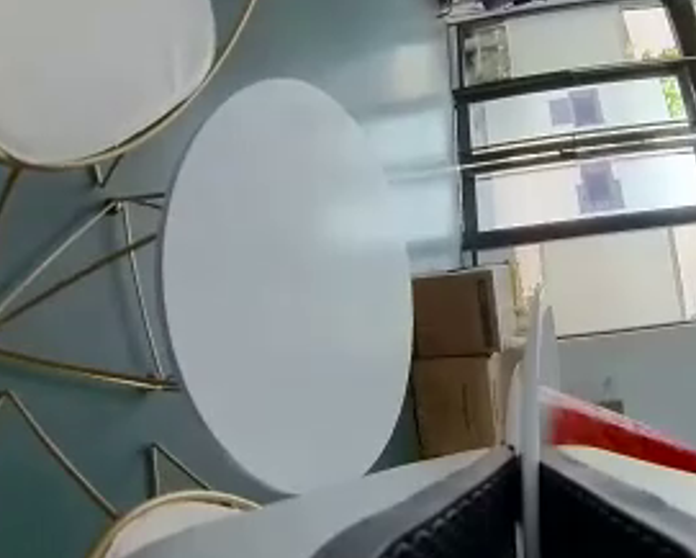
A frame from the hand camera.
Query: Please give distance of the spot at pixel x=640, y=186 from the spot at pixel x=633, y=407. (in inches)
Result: 76.5 in
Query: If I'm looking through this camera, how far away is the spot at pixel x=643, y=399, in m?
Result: 2.223 m
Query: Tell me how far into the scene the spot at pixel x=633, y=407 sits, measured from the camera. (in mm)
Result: 2259 mm
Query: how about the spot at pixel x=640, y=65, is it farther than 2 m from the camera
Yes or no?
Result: yes
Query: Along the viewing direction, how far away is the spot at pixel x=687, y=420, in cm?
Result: 202.3 cm
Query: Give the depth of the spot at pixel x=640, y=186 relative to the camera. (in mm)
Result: 2623 mm
